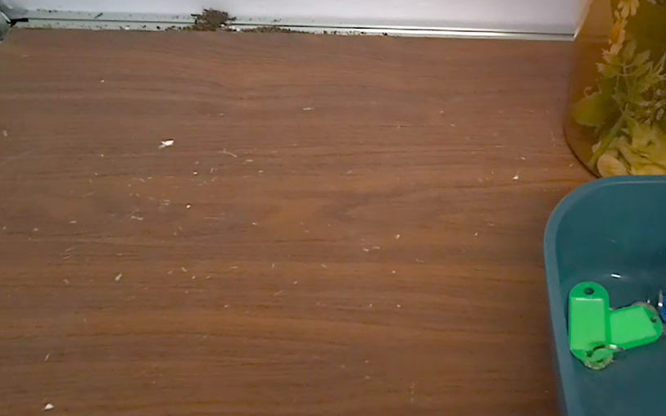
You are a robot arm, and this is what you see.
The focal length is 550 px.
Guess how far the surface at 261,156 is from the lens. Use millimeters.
about 405 millimeters
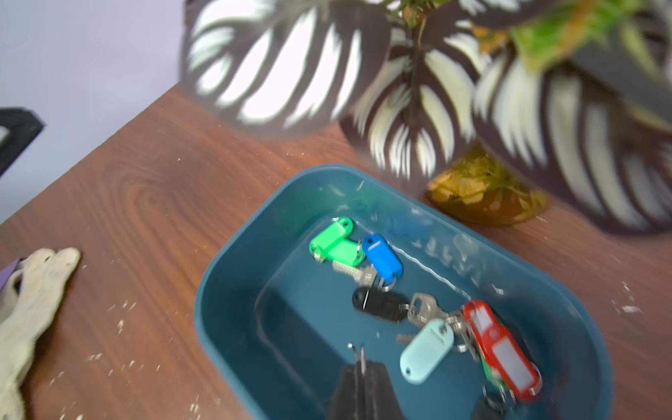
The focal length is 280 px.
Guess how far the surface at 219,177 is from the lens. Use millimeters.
about 384 millimeters
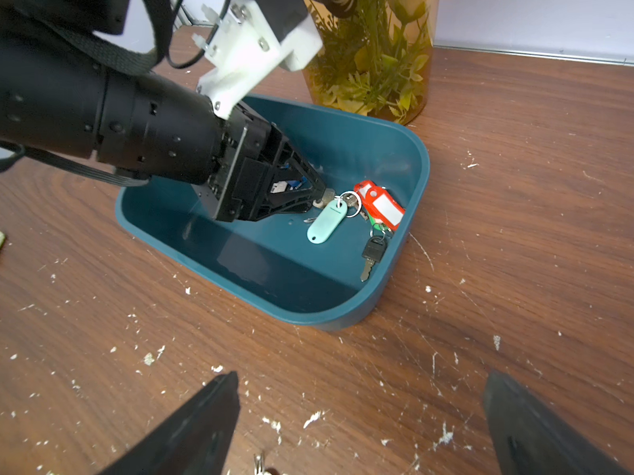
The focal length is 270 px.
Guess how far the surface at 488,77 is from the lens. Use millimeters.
about 326 millimeters
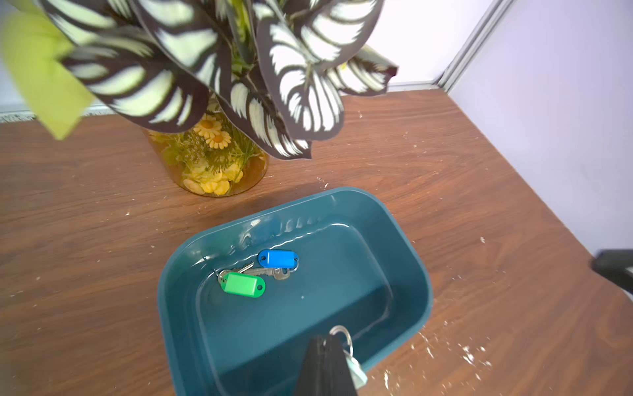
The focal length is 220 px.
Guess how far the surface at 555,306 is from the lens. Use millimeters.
about 349 millimeters
